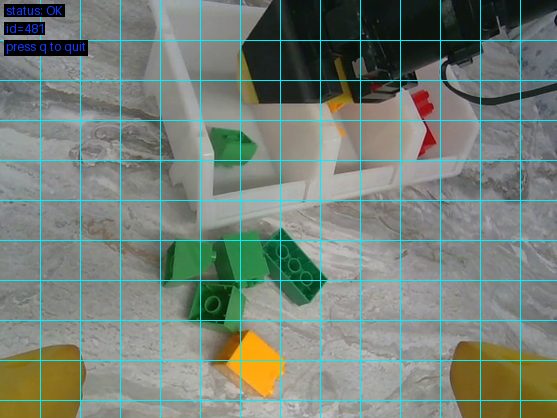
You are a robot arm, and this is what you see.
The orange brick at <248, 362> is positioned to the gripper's left.
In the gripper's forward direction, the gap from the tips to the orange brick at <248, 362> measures 13 cm.
